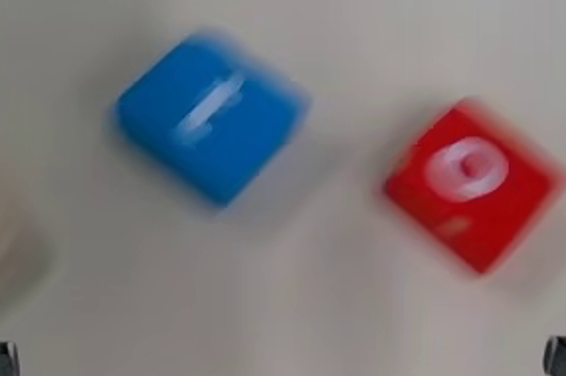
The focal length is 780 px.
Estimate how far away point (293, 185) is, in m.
0.17
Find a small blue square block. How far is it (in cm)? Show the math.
Position in the image: (208, 113)
Edge pixels: (152, 69), (269, 157)
Span in pixels = √((269 - 152)² + (157 - 69)²) = 146 px
Actual span ≈ 3.3 cm
Distance = focal length × actual span / span in pixels = 780 × 3.3 / 146 = 17.6 cm
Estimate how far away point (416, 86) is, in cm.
18.8
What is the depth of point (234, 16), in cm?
19.1
